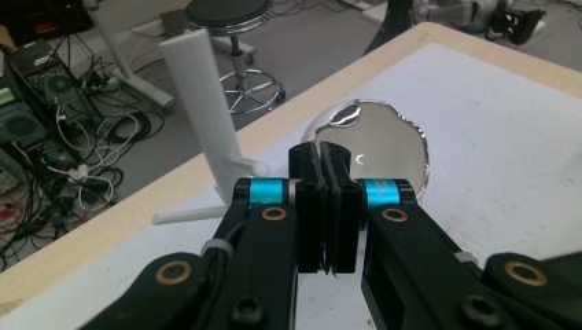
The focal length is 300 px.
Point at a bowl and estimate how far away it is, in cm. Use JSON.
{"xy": [380, 135], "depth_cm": 32.8}
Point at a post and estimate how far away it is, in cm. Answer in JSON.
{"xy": [202, 117], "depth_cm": 15.3}
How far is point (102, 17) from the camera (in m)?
1.35
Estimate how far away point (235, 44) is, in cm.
119.0
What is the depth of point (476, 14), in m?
1.59
